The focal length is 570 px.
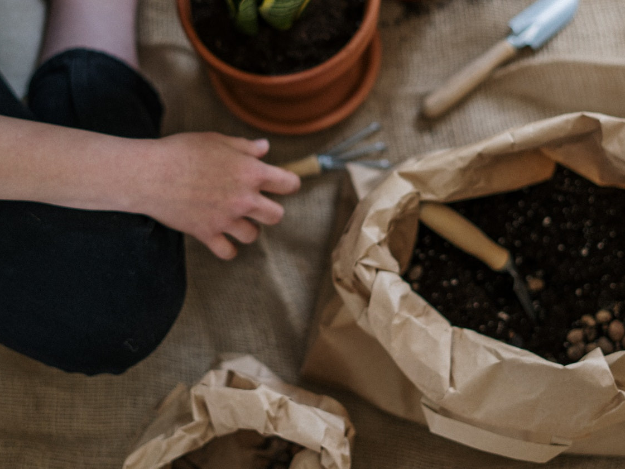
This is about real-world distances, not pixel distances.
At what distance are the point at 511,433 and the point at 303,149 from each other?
1.52ft

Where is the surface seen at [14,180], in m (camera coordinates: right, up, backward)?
(-0.29, 0.05, -0.55)

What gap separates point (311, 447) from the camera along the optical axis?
594 millimetres

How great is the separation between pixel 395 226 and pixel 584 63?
1.19ft

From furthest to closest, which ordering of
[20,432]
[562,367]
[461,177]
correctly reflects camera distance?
[20,432], [461,177], [562,367]

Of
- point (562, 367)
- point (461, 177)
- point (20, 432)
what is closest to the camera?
point (562, 367)

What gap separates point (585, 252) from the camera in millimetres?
690

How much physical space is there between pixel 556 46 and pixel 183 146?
20.5 inches

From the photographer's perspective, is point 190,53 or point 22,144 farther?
point 190,53

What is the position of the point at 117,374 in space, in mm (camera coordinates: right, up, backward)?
(-237, -170, -694)

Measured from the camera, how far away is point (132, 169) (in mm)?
595

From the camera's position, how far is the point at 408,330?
547 millimetres

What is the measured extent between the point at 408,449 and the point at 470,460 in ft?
0.24

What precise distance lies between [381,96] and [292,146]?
148mm

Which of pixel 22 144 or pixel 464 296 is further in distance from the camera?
pixel 464 296

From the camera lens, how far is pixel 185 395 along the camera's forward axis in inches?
26.1

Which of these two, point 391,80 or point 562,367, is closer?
point 562,367

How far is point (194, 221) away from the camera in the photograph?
65 centimetres

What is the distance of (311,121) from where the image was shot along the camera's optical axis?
803 millimetres

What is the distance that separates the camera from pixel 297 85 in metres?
0.65

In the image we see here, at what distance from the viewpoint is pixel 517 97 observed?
80 cm

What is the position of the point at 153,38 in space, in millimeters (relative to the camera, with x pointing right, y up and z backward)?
(-229, 282, -824)

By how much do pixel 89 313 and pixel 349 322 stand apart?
0.29 m
